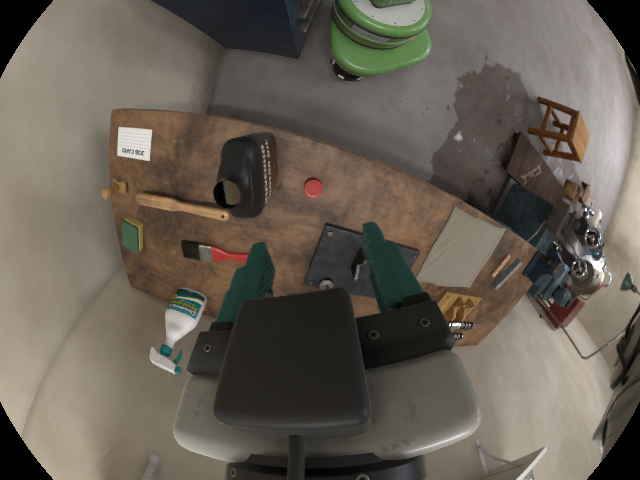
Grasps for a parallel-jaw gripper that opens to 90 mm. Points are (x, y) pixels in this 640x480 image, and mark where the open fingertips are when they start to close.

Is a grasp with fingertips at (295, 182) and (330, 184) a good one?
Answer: Yes

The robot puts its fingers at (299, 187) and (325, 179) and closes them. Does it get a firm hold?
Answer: Yes

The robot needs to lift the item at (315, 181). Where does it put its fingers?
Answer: [[298, 186], [327, 186]]

